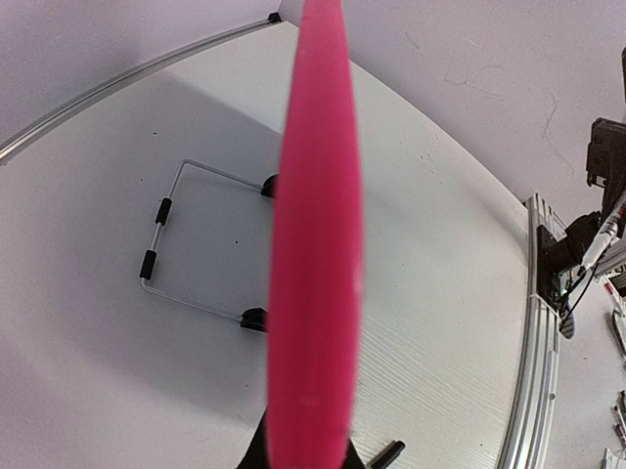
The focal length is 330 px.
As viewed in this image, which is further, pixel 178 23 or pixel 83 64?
pixel 178 23

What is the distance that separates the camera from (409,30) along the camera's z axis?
577 mm

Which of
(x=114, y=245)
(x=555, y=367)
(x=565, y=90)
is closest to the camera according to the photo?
(x=114, y=245)

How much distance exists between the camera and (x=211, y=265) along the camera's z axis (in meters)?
0.316

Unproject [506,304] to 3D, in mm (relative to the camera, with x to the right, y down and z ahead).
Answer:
(321, 121, 456)

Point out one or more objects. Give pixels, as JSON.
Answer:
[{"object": "blurred pink strip", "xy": [313, 243]}, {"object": "wire stand", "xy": [149, 264]}]

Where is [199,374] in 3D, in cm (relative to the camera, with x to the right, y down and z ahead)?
(-9.1, 12.6, 25.9)

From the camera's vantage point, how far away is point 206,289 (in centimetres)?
30.2

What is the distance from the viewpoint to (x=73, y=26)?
0.282 m

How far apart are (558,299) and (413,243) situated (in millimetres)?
367

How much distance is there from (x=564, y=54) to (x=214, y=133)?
2.126 ft

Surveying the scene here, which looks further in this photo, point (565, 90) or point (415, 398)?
point (565, 90)

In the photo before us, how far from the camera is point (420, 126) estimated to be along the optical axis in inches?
24.20

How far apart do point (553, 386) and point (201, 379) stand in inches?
20.63

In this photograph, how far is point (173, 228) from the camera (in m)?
0.319

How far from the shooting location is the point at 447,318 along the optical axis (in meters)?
0.395

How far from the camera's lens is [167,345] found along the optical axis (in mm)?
262

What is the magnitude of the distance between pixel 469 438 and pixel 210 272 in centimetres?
36.1
